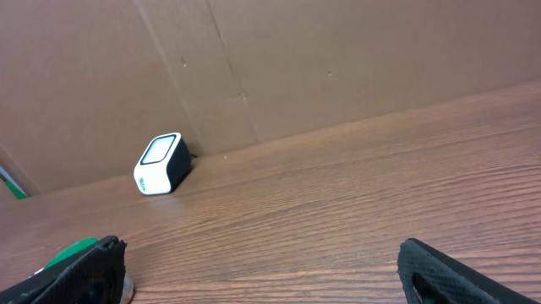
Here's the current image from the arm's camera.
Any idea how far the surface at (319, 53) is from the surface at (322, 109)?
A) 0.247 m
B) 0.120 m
B) 0.120 m
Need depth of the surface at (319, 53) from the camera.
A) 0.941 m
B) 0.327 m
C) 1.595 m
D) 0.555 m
D) 0.555 m
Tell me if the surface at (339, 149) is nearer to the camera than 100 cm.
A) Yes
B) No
A) Yes
